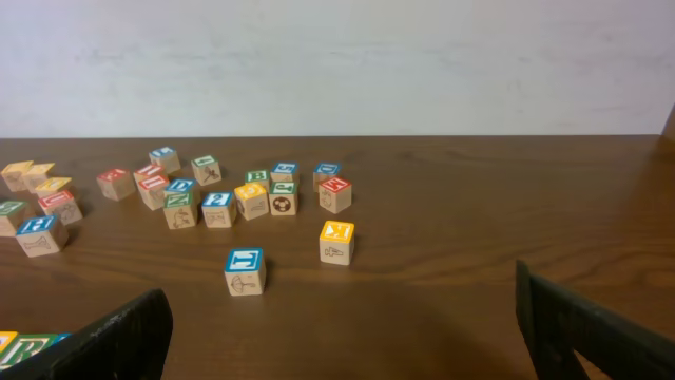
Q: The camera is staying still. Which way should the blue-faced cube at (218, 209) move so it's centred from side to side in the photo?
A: Right
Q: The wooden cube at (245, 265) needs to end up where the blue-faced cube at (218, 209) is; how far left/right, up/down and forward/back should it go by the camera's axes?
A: 5.0cm to the left, then 4.4cm up, then 8.0cm forward
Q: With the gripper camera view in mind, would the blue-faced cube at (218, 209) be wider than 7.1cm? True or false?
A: False
